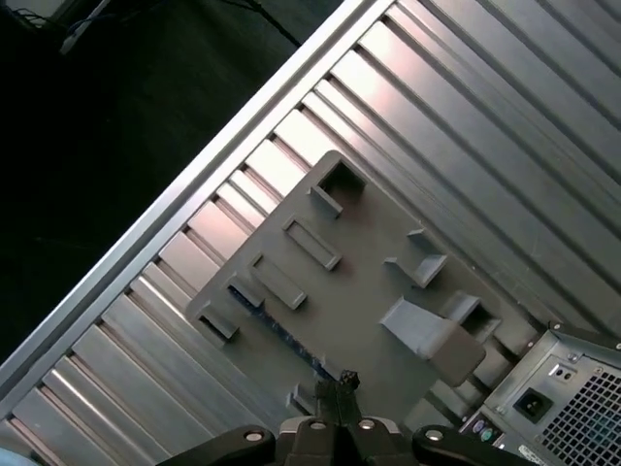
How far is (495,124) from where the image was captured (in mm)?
368

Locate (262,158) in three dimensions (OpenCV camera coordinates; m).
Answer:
(-0.044, -0.075, 0.365)

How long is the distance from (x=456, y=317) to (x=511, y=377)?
9.2 cm

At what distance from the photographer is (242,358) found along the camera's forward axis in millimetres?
353

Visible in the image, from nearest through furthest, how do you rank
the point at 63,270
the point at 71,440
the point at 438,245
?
the point at 438,245 → the point at 71,440 → the point at 63,270

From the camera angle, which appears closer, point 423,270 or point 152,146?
point 423,270

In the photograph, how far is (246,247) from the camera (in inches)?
13.97

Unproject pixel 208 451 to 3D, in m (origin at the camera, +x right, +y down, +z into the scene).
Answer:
(-0.026, 0.055, 0.098)

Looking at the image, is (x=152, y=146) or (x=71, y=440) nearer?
(x=71, y=440)

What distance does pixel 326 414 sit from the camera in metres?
0.13

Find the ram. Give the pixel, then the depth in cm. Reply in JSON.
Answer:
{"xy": [276, 324], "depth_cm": 35.1}

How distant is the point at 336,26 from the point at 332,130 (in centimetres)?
10.1

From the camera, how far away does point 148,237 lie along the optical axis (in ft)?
1.19

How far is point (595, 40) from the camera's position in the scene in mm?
369

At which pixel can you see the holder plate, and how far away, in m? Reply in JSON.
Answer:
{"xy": [369, 251], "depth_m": 0.357}

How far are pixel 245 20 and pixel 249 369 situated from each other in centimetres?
119.1

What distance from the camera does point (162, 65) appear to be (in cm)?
120.7

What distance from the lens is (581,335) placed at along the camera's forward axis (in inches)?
12.43

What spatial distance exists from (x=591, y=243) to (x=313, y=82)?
30.8 centimetres
